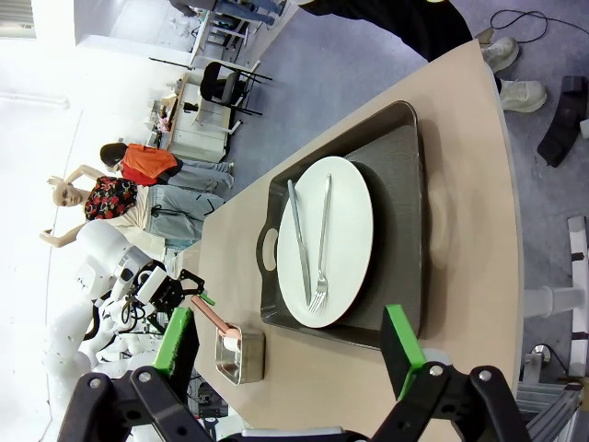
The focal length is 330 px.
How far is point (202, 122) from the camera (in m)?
4.15
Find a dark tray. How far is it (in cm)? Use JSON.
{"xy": [383, 146], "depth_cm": 43.7}
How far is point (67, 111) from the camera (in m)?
3.94
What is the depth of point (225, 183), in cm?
420.3
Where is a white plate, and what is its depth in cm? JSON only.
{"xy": [351, 226], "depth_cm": 44.9}
